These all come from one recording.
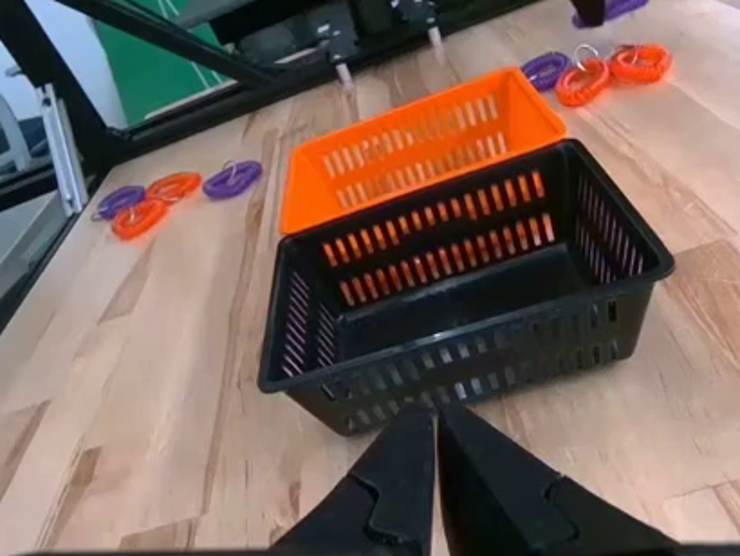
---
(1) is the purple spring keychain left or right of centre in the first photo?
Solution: Left
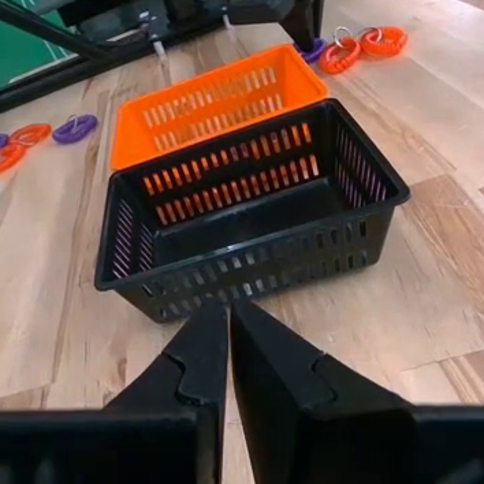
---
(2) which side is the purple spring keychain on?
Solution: Left
